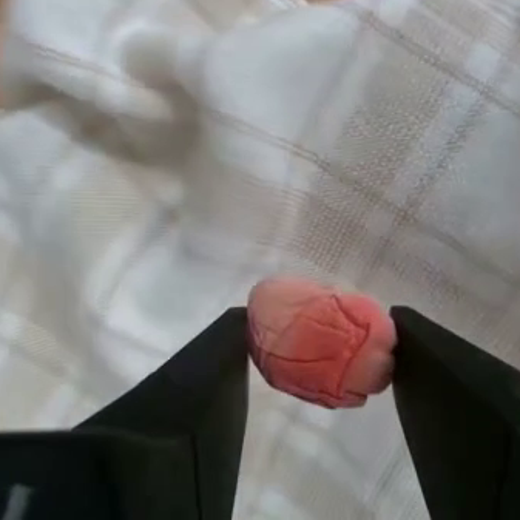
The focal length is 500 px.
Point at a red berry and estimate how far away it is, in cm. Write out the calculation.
Pixel: (318, 343)
Opposite edges: (304, 401), (332, 289)
Size in the image = sqrt((332 - 304)^2 + (401 - 289)^2) = 115 px
True size ≈ 2.3 cm
Depth = focal length * true size / size in the image = 500 * 2.3 / 115 = 10.0 cm
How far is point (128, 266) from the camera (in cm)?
14.8
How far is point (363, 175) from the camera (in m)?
0.143
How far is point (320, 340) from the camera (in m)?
0.095
